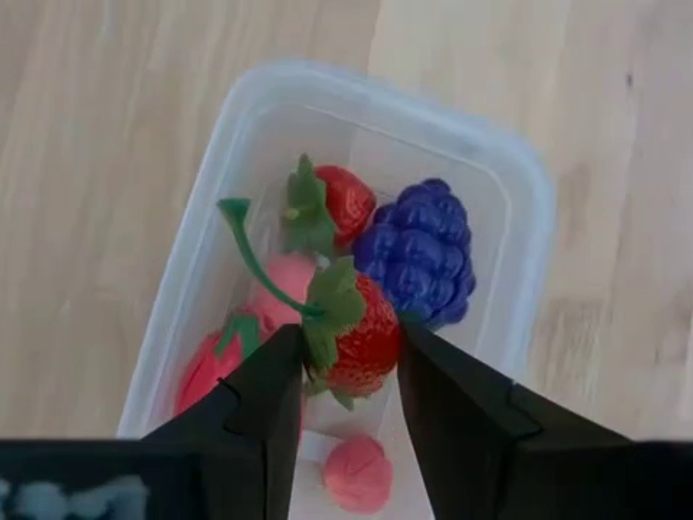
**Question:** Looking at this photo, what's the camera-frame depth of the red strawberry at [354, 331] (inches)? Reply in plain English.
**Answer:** From where the picture was taken, the red strawberry at [354, 331] is about 3.7 inches away.

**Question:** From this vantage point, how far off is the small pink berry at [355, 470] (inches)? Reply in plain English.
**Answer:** The small pink berry at [355, 470] is at a depth of 7.2 inches.

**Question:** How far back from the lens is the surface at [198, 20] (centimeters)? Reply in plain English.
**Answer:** From the lens, the surface at [198, 20] is about 19.8 centimeters away.

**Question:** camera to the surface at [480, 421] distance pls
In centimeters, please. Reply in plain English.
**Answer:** Looking through the camera, the surface at [480, 421] is about 6.7 centimeters away.

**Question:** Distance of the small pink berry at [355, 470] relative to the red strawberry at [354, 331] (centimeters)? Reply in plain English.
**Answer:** In the real scene, the red strawberry at [354, 331] and the small pink berry at [355, 470] are separated by 11.3 centimeters, point to point.

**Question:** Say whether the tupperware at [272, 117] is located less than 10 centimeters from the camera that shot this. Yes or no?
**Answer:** no

